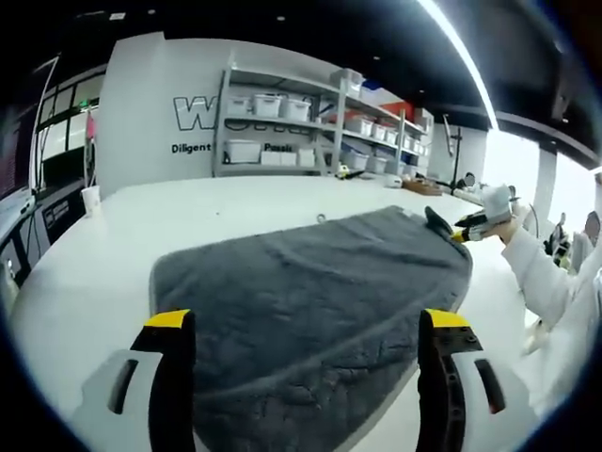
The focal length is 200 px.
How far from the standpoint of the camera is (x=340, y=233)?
394 mm

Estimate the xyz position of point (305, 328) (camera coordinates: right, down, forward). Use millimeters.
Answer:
(1, 95, 168)

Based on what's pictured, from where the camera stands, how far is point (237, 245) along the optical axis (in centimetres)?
30.6

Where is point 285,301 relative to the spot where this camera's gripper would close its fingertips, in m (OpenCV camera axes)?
(-0.018, 0.030, 0.076)

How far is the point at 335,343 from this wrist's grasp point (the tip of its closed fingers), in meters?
0.066

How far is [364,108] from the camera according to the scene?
2900 millimetres

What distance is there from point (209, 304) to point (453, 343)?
0.676ft

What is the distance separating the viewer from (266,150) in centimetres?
267.1

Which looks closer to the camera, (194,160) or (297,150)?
(194,160)

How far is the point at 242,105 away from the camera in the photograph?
1.858 metres

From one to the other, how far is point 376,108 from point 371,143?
3.212 feet

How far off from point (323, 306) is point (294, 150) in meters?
2.708

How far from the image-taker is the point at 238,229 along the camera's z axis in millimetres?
375

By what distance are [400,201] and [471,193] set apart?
2.880m

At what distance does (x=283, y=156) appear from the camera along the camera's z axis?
244.2 cm

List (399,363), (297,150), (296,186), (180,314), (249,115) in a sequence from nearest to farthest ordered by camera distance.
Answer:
(180,314) → (399,363) → (296,186) → (249,115) → (297,150)

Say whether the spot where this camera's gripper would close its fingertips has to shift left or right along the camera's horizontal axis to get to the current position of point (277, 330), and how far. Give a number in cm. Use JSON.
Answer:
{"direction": "left", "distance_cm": 2.2}

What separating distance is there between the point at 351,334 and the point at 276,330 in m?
0.069

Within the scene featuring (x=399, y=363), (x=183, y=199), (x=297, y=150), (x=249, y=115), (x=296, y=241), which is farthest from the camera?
(x=297, y=150)

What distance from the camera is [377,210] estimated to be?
582 mm

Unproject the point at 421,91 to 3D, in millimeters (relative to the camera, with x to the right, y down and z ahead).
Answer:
(2615, -2982, 3121)

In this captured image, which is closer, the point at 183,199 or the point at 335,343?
the point at 335,343

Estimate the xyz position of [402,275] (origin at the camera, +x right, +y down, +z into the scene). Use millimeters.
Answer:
(142, 72, 260)

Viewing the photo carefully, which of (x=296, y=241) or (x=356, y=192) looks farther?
(x=356, y=192)

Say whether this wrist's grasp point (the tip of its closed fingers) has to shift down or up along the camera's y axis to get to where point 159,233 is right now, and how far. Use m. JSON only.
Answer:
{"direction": "up", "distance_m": 0.036}

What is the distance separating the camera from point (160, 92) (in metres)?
1.537

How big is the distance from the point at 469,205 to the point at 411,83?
3424 millimetres
